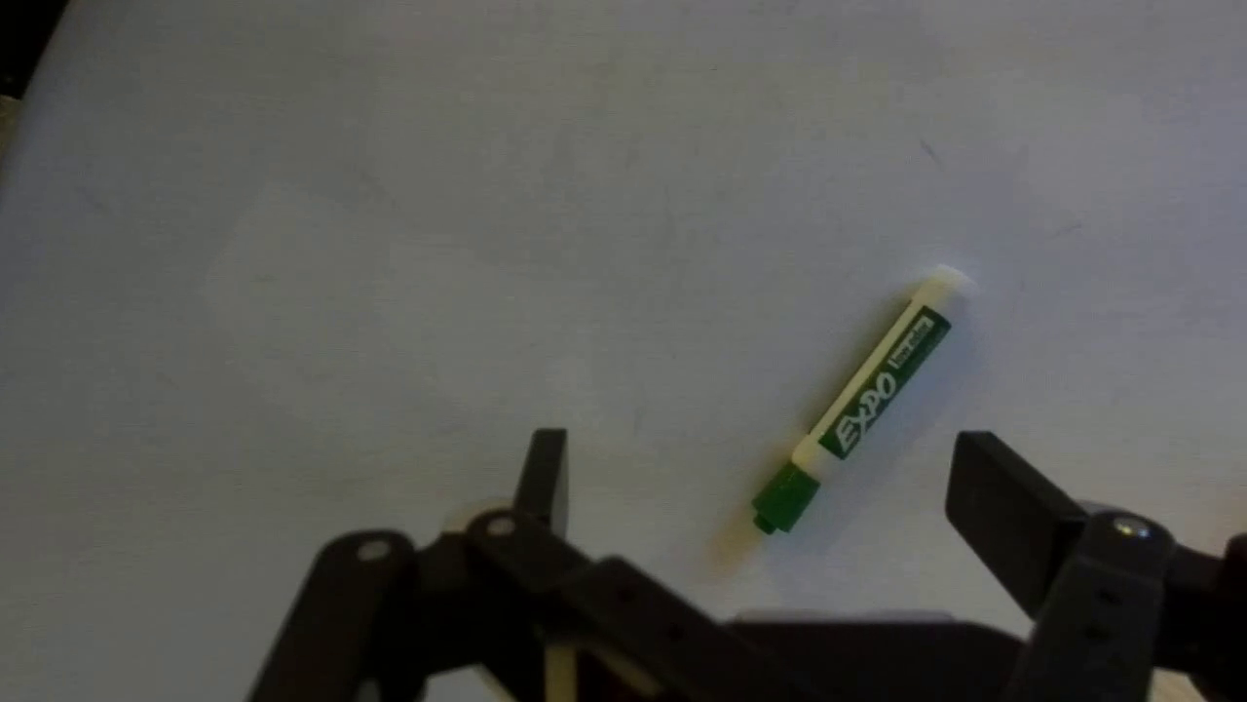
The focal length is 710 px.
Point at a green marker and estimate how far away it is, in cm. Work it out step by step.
Position in the image: (916, 334)
Edge pixels: (762, 529), (961, 274)
Span in pixels = √((961 − 762)² + (529 − 274)²) = 323 px
Real span ≈ 12.8 cm
Depth = focal length × real span / span in pixels = 710 × 12.8 / 323 = 28.1 cm
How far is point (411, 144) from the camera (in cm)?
26.8
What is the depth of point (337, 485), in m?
0.29
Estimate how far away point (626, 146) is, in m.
0.27
